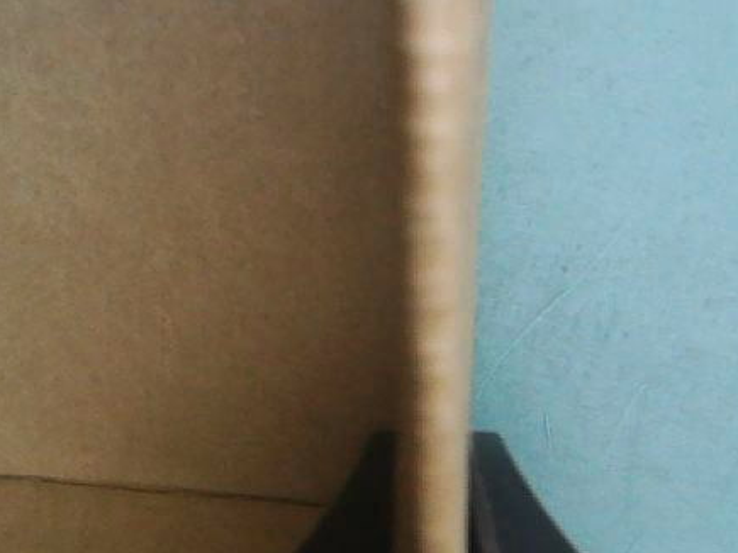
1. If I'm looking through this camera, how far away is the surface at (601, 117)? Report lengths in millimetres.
303 mm, roughly.
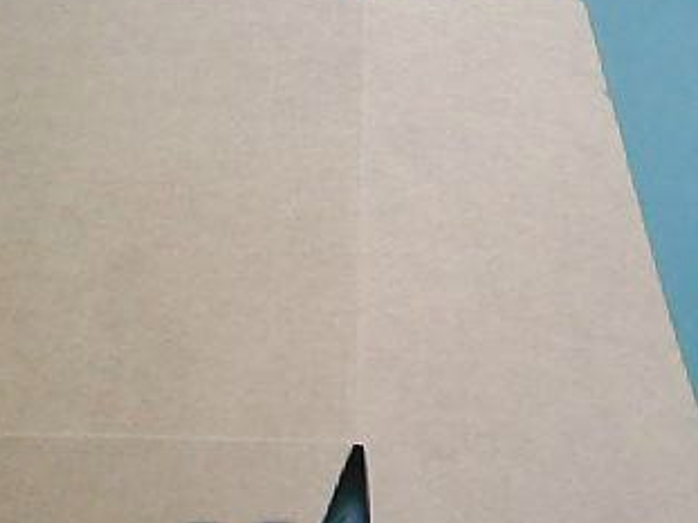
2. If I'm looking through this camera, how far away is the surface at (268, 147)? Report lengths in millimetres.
393 mm, roughly.
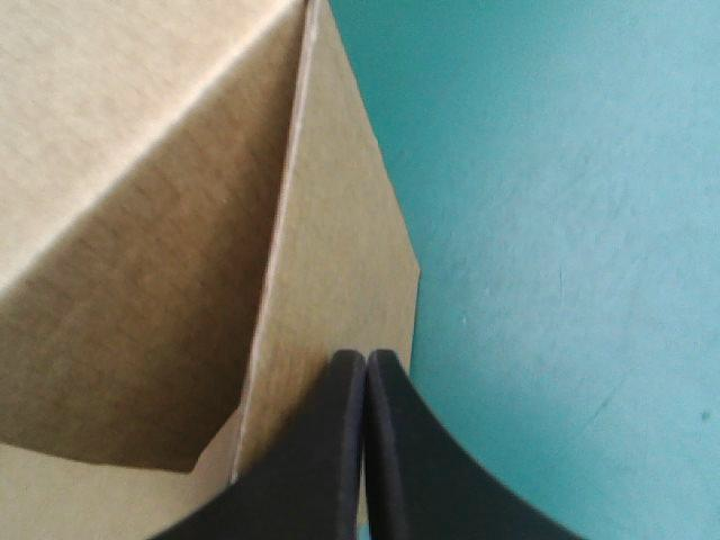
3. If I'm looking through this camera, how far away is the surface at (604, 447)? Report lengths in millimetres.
236 mm, roughly.
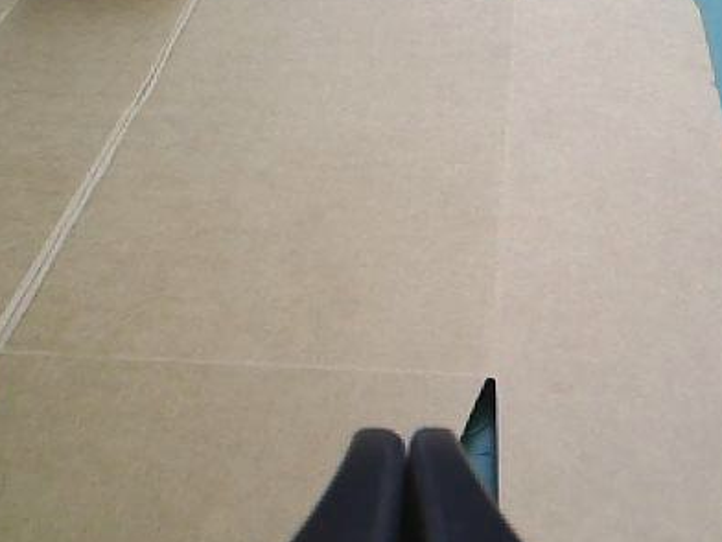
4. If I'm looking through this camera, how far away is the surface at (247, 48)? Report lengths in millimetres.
436 mm, roughly.
